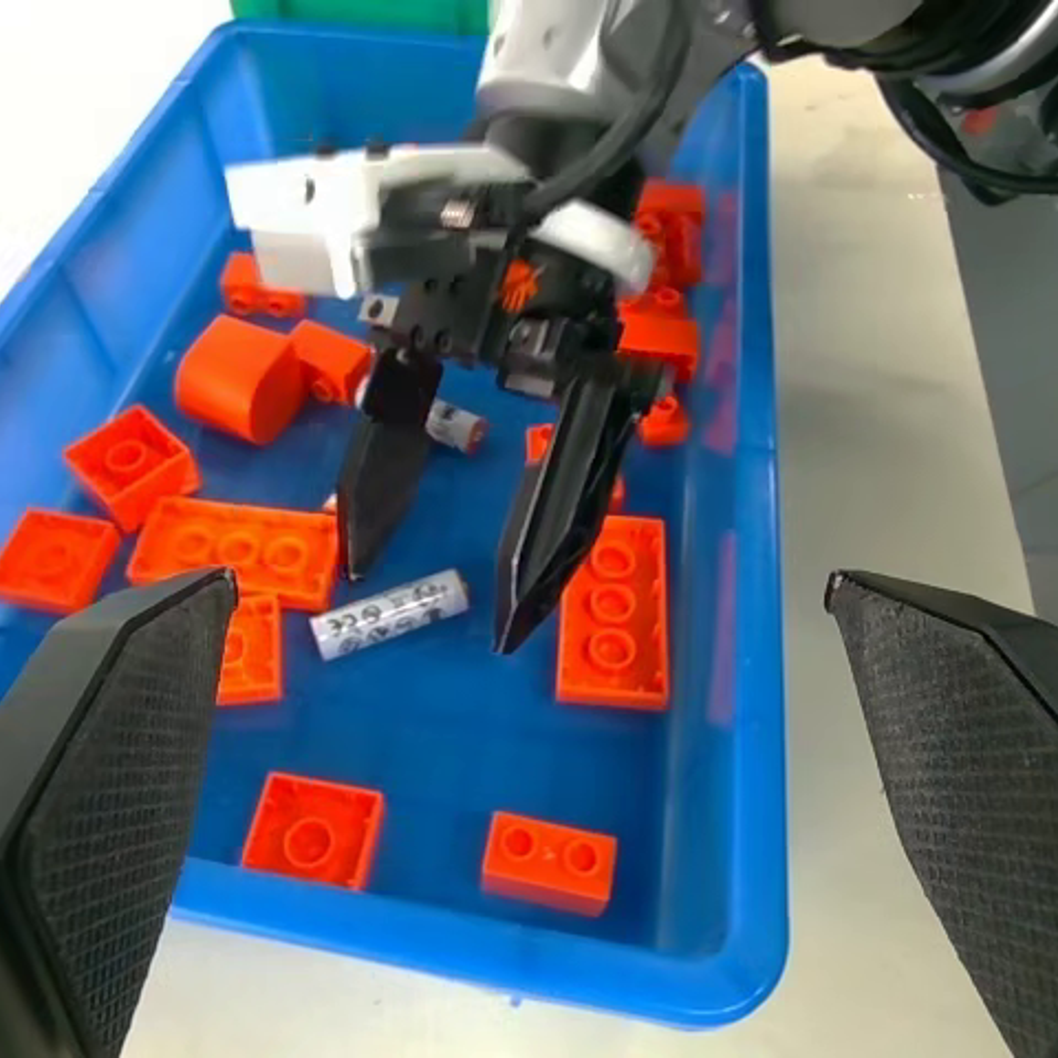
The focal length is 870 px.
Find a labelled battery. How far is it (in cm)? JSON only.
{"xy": [358, 627], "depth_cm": 24.7}
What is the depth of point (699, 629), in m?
0.231
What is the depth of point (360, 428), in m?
0.249
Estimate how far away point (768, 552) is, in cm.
20.5
